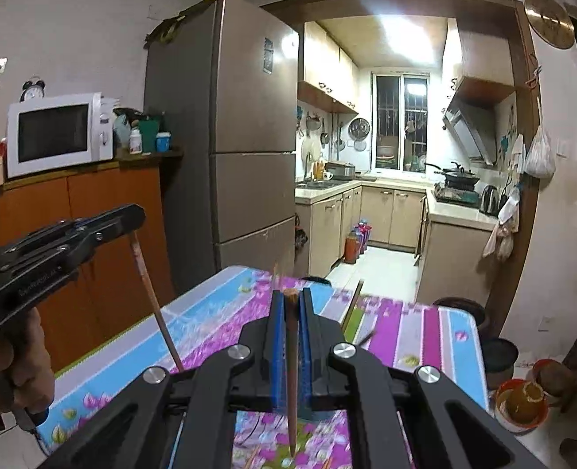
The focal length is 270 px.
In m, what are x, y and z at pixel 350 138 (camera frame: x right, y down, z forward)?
(0.819, -1.266, 3.374)

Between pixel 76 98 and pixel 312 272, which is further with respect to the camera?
pixel 312 272

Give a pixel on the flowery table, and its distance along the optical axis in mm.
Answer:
(405, 331), 561 mm

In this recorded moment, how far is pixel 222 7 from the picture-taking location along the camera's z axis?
0.76m

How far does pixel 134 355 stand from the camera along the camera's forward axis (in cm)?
46.2

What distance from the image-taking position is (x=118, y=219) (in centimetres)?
15.4

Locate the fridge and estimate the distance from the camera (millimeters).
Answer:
(237,153), 1019 millimeters

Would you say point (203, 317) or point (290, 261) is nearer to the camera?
point (203, 317)

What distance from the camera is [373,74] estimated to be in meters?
3.05

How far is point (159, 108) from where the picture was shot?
3.594ft

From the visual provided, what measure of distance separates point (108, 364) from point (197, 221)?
0.73 metres

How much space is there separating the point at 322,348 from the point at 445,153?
352.4 centimetres

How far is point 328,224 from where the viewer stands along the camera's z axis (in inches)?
86.96

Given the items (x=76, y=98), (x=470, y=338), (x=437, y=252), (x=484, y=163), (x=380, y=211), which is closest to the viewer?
(x=470, y=338)

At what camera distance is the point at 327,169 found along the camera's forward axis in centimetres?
307.7

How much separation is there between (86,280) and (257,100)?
0.98 metres

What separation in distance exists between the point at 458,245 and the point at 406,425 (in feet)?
5.55

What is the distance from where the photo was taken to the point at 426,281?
5.245 feet

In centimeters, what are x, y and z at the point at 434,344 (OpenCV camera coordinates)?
(32.2, 24.3, 50.5)
